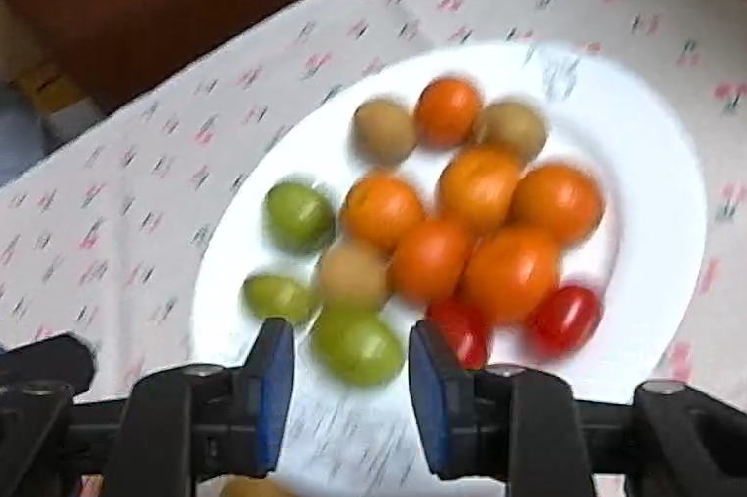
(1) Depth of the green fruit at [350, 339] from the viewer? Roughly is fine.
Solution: 240 millimetres
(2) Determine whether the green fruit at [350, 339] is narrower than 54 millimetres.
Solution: yes
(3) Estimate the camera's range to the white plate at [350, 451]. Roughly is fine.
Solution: 227 millimetres
